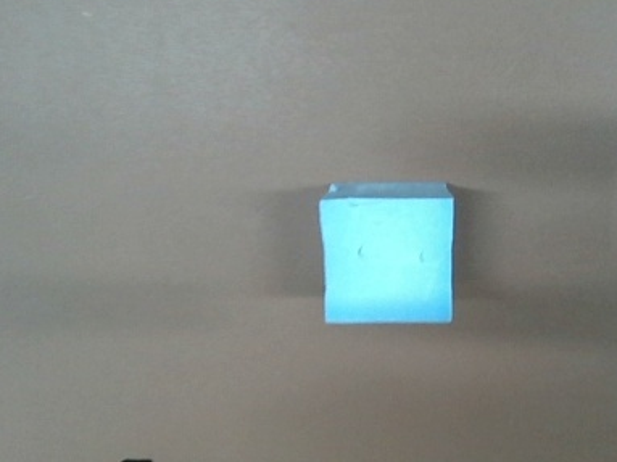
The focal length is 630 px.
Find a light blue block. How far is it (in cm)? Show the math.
Pixel: (385, 234)
Edge pixels: (324, 252), (451, 252)
Size in the image = 451 - 324 = 127 px
Physical size ≈ 5.9 cm
Depth = focal length × physical size / size in the image = 630 × 5.9 / 127 = 29.3 cm
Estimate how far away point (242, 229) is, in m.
0.347
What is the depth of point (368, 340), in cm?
36.2
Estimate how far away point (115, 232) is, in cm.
35.0
